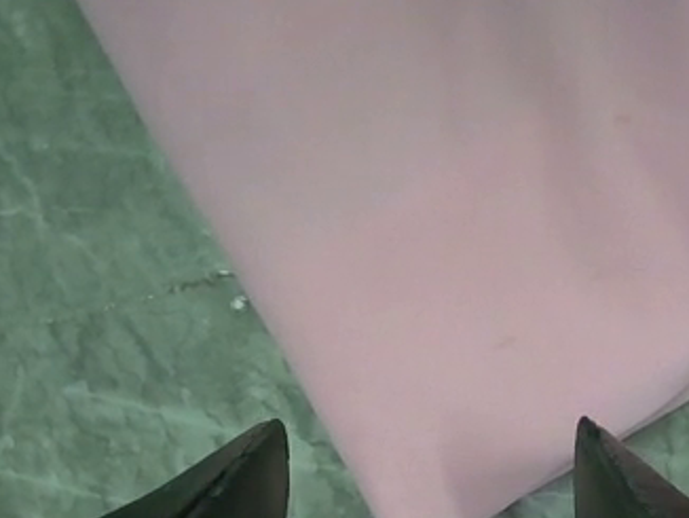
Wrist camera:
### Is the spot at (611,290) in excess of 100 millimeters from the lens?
Yes

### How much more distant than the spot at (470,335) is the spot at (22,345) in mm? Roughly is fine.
52 millimeters

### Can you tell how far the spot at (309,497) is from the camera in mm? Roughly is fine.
232 millimeters

